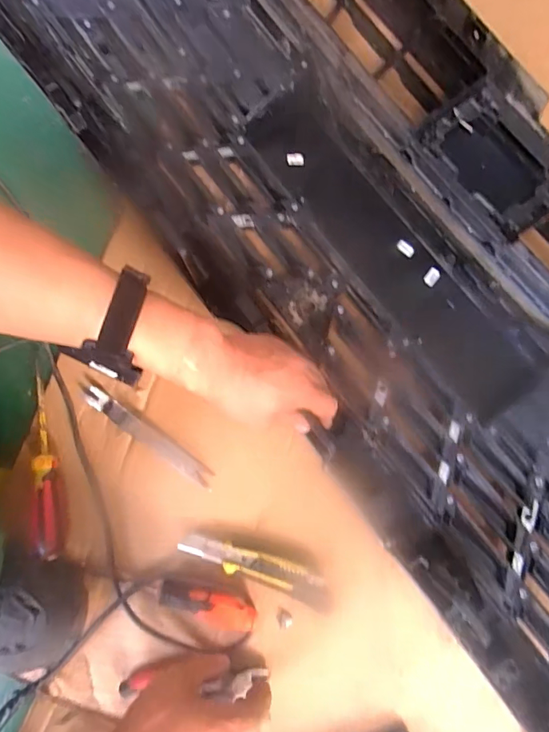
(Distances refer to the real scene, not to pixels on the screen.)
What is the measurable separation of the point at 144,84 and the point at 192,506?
0.514 m

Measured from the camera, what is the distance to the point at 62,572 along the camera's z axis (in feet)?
1.510

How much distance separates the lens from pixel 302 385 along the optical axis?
1.218ft

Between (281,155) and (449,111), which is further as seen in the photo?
(281,155)

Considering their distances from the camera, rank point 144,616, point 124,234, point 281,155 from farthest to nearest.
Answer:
1. point 281,155
2. point 124,234
3. point 144,616

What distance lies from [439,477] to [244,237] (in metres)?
0.357

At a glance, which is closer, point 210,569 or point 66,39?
point 210,569

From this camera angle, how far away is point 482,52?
52.4 cm

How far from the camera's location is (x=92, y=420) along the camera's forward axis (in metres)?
0.502

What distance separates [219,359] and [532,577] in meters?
0.396

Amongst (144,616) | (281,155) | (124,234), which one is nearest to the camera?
(144,616)

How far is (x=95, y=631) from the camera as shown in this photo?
1.507 ft

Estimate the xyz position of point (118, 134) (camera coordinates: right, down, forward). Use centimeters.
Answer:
(-18.9, -28.0, 52.9)

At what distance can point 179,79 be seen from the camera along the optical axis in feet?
1.756

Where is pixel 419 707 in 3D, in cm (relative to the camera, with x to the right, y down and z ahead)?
(15.3, 36.1, 46.2)

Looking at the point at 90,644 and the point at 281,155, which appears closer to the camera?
the point at 90,644

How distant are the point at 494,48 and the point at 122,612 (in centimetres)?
76.4

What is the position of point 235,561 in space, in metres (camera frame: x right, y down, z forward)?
(-0.042, 0.211, 0.471)

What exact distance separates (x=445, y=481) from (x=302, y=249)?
30.8cm

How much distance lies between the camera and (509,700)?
40.5 cm

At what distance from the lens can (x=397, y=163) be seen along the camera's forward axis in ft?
1.794

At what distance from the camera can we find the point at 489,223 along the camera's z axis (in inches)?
20.15

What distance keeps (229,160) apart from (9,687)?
0.642 metres
